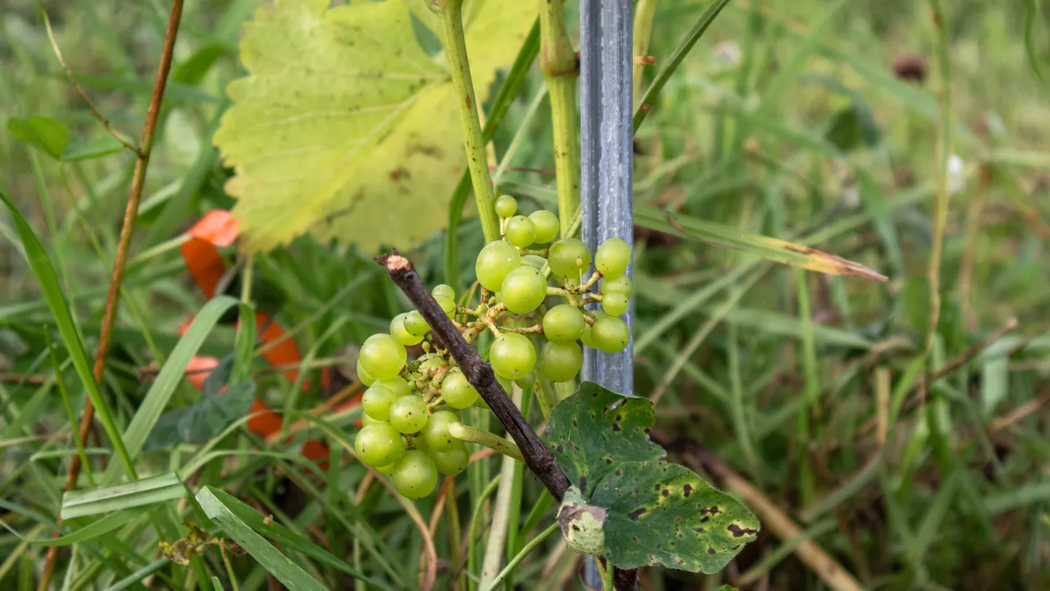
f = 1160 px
**Point (324, 136) — depth?**
47.5cm

**i need the depth for the green leaf at (637, 489)**
31.6cm

**Give me the depth of point (299, 43).**
46.9cm

**What distance is point (912, 297) from the camera at?**
55.2cm

**dist the grass blade at (122, 497) to the green leaf at (637, 489)?**
18.5cm

**If you measured from the camera, would the grass blade at (122, 497) or point (615, 85) be closer?**
Point (615, 85)

**Where along the depth axis is the green grape cluster, counting from the camera?**
30.4cm

